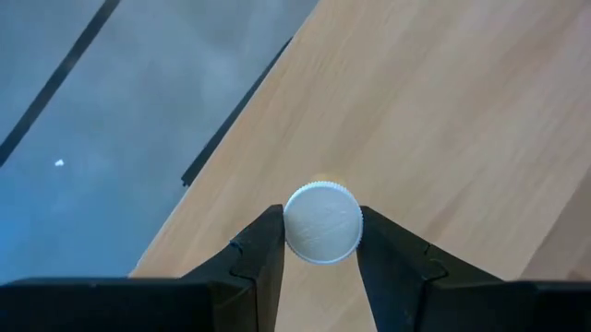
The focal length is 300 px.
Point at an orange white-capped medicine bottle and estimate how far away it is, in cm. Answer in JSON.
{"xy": [322, 221], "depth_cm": 9.7}
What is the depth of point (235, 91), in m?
1.256
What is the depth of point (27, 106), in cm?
144.4
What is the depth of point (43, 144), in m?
1.392
